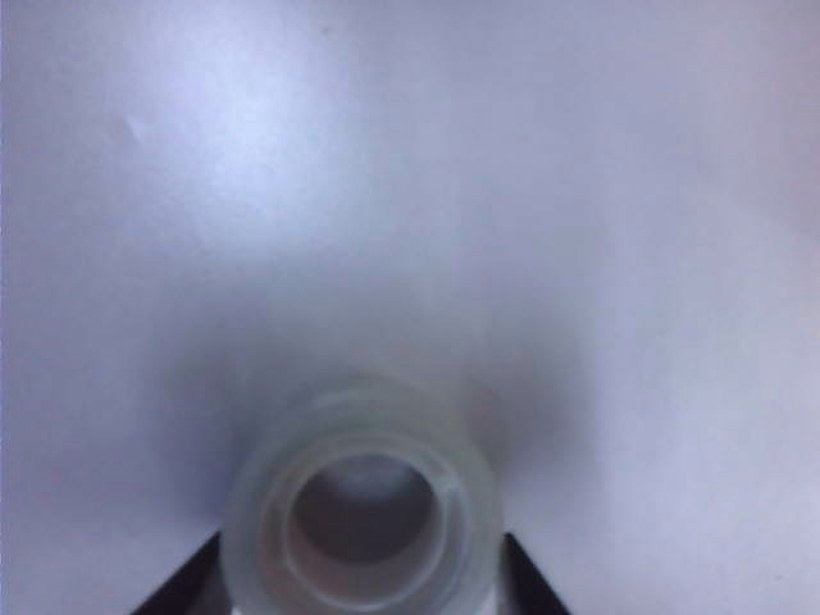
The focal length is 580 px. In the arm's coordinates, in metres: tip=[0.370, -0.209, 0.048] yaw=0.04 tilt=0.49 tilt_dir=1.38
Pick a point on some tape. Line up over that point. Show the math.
Tape: pixel (363, 513)
Spot straight below the gripper: (362, 512)
Error right in the image ≈ 0.001 m
Error up in the image ≈ 0.000 m
Image right, in the arm's axes = (cos(yaw), sin(yaw)) = (cos(0.04), sin(0.04)) = (0.999, 0.040)
Image up, in the arm's axes = (-sin(yaw), cos(yaw)) = (-0.040, 0.999)
Move = error right * image right + error up * image up = 0.001 * (0.999, 0.040) + 0.000 * (-0.040, 0.999) = (0.001, 0.000) m
New position = tip + move = (0.370, -0.209) + (0.001, 0.000) = (0.371, -0.209) m
Length of the move = sqrt(0.001^2 + 0.000^2) = 0.001 m
Lined up to begin with (within 0.02 m)? 0.001 < 0.02, so yes
